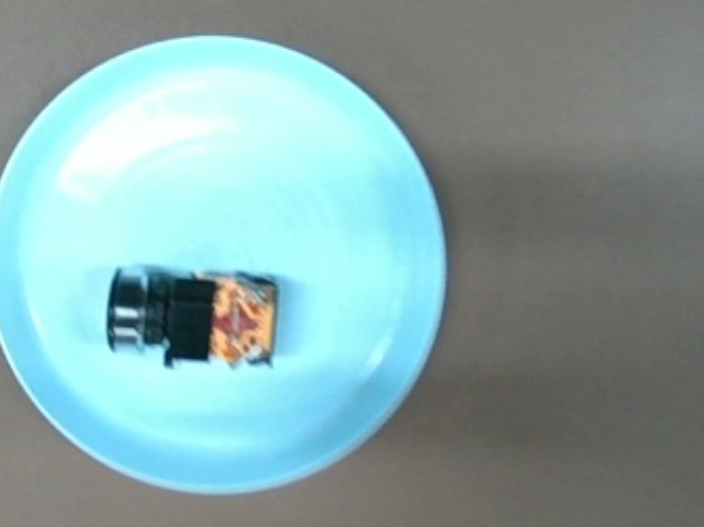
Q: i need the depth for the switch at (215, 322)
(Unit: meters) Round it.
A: 0.32 meters
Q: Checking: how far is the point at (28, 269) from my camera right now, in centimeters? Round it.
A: 32 centimeters
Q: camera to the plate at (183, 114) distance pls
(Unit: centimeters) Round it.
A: 33 centimeters
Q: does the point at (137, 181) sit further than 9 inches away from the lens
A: Yes
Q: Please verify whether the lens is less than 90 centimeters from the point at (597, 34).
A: Yes
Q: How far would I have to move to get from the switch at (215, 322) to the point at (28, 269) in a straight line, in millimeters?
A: 84 millimeters
